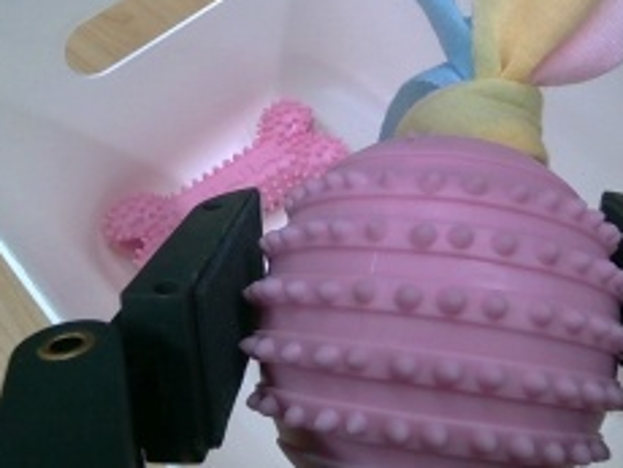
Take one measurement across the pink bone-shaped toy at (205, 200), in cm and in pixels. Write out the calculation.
Physical size ≈ 11.4 cm
Edge pixels: (119, 256), (320, 128)
Size in pixels = sqrt((320 - 119)^2 + (256 - 128)^2) = 238 px
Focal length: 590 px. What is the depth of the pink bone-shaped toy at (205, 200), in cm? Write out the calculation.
Distance from the camera = focal length * physical size / size in pixels = 590 * 11.4 / 238 = 28.3 cm
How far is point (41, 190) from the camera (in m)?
0.227
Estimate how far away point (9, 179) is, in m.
0.204
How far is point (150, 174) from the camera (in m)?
0.284
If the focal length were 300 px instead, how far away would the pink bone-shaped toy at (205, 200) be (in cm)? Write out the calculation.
Distance from the camera = focal length * physical size / size in pixels = 300 * 11.4 / 238 = 14.4 cm
